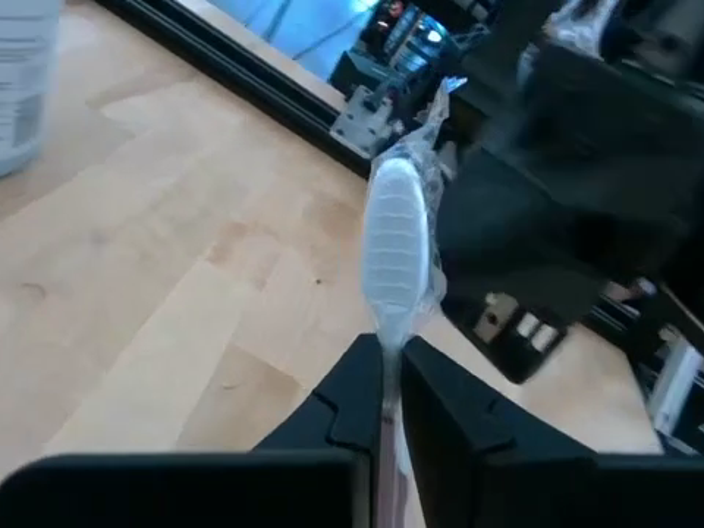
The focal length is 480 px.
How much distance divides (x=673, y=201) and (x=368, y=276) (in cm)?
9.0

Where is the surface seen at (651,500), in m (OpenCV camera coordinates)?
(0.023, 0.018, 0.036)

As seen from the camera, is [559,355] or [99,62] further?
[559,355]

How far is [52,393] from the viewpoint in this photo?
20.9 centimetres

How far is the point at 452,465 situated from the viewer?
0.224ft

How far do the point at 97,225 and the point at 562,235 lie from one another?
26.0cm

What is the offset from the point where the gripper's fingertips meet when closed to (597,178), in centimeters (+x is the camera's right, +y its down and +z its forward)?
(6.0, -4.4, 2.2)

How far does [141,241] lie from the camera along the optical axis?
294 millimetres

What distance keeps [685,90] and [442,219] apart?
0.260 ft

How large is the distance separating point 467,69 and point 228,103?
0.236 m

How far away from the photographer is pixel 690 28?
0.417ft

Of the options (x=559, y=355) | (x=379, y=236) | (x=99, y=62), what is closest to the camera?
(x=379, y=236)

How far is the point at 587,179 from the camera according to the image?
132mm

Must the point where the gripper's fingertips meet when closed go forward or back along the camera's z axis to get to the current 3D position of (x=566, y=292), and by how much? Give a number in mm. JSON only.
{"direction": "forward", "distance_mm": 46}

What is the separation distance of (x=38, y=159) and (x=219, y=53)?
0.832ft

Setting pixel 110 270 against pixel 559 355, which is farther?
pixel 559 355

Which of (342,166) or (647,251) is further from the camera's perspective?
(342,166)

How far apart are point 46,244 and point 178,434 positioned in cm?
12.9

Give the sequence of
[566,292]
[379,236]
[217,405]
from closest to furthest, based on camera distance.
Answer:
[379,236]
[566,292]
[217,405]

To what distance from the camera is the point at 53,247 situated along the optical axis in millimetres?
258

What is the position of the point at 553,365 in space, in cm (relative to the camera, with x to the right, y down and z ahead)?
(19.5, 9.9, 46.0)

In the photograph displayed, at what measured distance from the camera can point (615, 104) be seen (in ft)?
0.424

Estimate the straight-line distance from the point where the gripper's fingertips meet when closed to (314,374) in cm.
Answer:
19.6

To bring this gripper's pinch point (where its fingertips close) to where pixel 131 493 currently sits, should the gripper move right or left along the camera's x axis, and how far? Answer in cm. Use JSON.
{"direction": "left", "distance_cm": 2.5}

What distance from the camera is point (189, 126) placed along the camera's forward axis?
40.3 cm

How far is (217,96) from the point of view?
0.461m

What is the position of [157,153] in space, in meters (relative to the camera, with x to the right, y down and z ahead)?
(-0.147, -0.084, 0.357)
